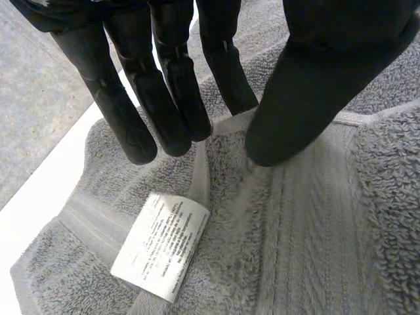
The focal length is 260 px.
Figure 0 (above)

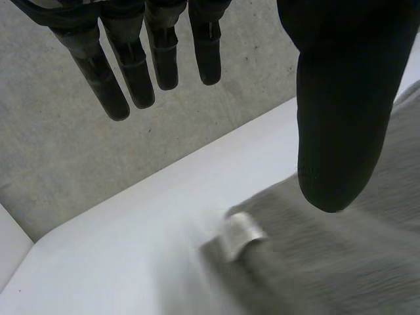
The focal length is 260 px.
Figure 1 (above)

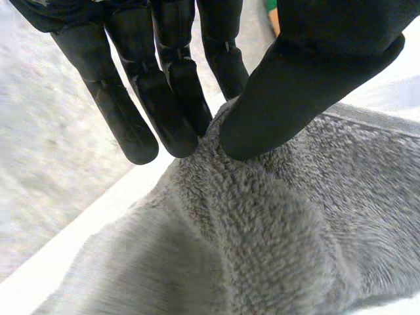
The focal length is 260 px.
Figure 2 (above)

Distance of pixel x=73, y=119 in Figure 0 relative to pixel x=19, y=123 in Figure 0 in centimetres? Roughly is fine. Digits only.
10
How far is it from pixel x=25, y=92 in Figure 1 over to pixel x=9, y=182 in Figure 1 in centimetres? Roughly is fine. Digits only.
20
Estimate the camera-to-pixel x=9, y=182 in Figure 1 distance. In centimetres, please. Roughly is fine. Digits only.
57
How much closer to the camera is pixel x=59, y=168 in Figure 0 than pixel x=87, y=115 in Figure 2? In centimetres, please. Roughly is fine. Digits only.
10
